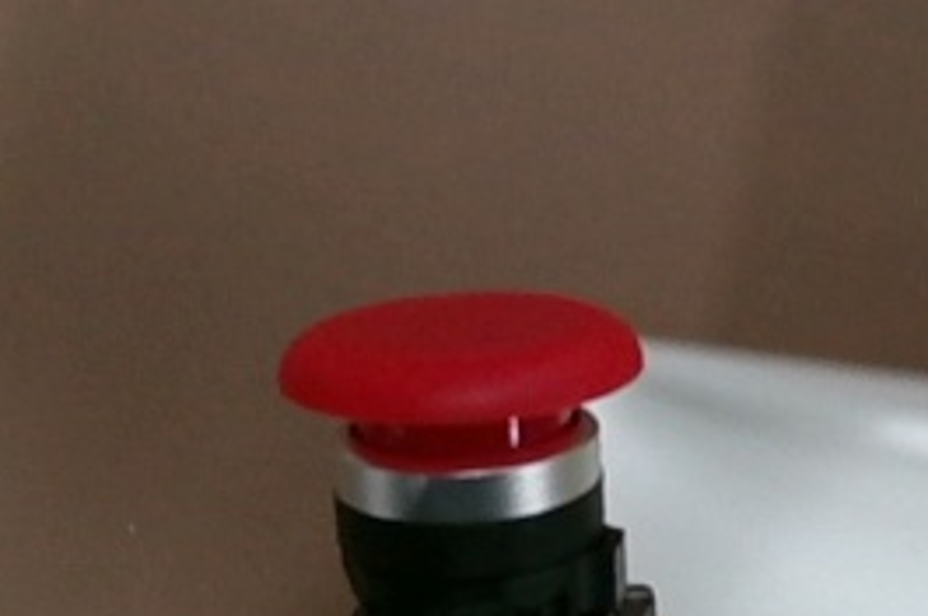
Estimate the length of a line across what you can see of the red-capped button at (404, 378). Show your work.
True span ≈ 3.8 cm
Edge pixels: (281, 378), (635, 378)
Span in the image = 635 − 281 = 354 px
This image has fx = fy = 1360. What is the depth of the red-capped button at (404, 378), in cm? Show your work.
Distance = focal length × true span / span in the image = 1360 × 3.8 / 354 = 14.6 cm
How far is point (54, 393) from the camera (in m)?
0.41
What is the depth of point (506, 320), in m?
0.15
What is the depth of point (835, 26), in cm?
39.5
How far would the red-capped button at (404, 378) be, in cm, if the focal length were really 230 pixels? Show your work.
Distance = focal length × true span / span in the image = 230 × 3.8 / 354 = 2.5 cm
